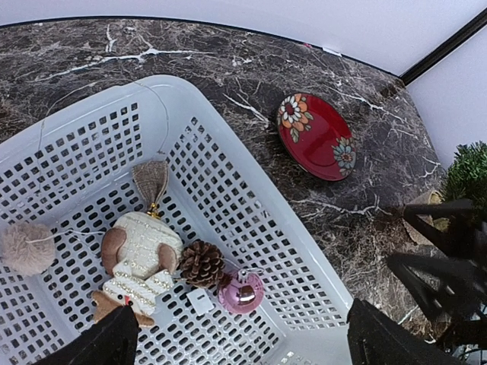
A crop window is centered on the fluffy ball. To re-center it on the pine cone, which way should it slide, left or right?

right

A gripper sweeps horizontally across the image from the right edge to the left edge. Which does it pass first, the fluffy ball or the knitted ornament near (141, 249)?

the knitted ornament

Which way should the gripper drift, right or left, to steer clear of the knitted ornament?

right

